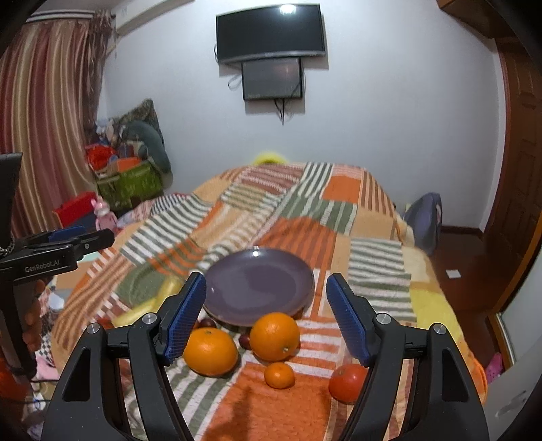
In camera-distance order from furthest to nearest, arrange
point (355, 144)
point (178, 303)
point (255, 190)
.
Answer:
point (355, 144) > point (255, 190) > point (178, 303)

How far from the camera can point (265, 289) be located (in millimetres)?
343

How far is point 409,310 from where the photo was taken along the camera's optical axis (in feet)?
0.875

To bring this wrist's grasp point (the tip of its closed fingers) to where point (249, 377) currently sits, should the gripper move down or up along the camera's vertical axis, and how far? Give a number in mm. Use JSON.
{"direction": "down", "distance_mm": 143}

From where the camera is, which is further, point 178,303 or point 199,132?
point 199,132

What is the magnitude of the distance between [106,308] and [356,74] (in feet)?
5.369

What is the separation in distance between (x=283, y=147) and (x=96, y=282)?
4.432 ft

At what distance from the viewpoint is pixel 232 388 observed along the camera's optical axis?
0.587 feet

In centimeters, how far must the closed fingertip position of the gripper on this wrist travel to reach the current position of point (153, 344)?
8.2

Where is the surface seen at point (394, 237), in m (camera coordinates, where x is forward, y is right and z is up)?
(0.511, 0.368, -0.036)

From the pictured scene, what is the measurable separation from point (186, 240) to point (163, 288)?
0.193m

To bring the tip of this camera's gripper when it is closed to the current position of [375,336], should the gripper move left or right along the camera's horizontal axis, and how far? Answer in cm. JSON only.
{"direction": "right", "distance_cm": 4.1}

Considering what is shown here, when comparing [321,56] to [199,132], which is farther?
[199,132]

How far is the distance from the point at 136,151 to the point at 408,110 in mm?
2064

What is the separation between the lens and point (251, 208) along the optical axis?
2.028 feet

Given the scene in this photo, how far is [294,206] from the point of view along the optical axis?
1.944 ft

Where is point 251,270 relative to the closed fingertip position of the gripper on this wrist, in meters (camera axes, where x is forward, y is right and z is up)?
(0.253, -0.025, -0.048)

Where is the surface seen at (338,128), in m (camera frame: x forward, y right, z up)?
(1.244, 0.497, 0.655)

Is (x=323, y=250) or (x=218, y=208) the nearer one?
(x=323, y=250)

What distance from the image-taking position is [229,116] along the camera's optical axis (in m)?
1.355

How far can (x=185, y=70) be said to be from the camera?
1.206m

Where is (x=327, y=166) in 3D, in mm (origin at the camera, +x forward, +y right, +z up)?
(783, 250, 232)

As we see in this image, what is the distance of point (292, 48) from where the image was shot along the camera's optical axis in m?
0.965

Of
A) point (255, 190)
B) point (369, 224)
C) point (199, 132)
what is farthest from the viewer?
point (199, 132)

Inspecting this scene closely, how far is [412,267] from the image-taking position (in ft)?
1.180

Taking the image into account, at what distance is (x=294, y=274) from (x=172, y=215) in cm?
37.3

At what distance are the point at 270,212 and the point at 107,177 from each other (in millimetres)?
1466
